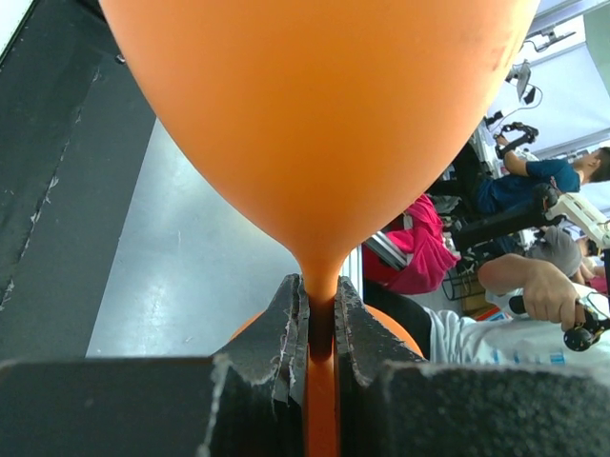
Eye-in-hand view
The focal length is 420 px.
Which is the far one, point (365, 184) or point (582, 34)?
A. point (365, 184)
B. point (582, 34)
B
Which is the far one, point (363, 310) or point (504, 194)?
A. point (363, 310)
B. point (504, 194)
B
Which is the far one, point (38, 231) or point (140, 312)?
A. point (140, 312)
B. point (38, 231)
A
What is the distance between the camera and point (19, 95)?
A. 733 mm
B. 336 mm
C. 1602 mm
B
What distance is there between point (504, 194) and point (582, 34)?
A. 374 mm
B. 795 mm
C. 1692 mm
C
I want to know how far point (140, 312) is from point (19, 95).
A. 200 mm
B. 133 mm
A
